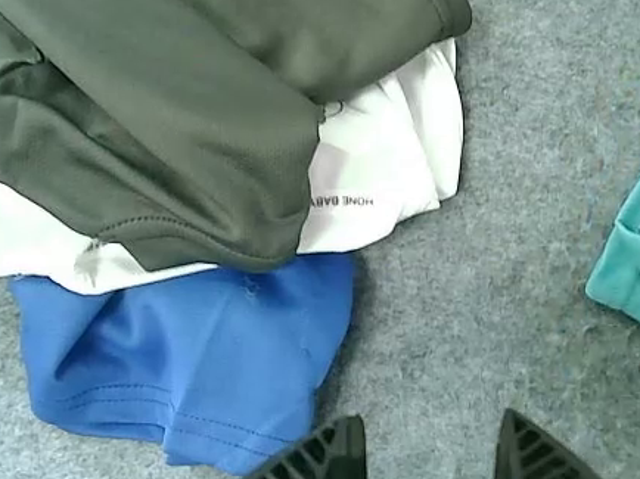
The maximum extent of the blue shirt at (186,348) is roughly 12.1 centimeters.
